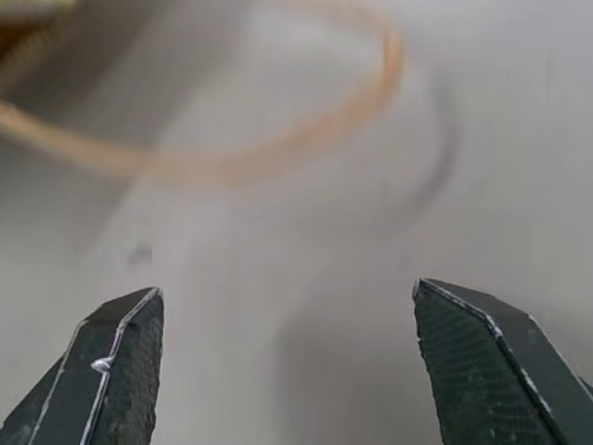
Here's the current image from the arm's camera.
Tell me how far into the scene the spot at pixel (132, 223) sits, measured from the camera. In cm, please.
15.7 cm from the camera.
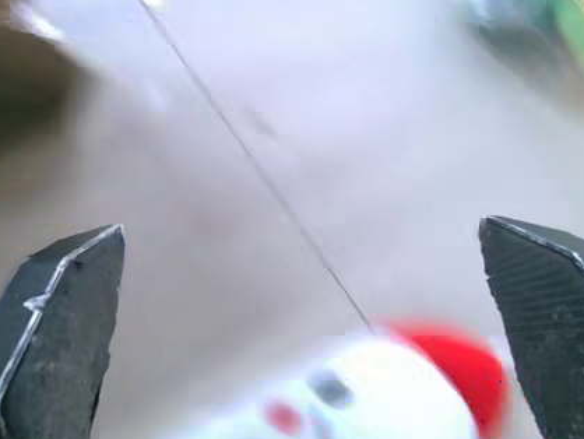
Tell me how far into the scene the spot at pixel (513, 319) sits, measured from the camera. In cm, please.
9.8 cm from the camera.
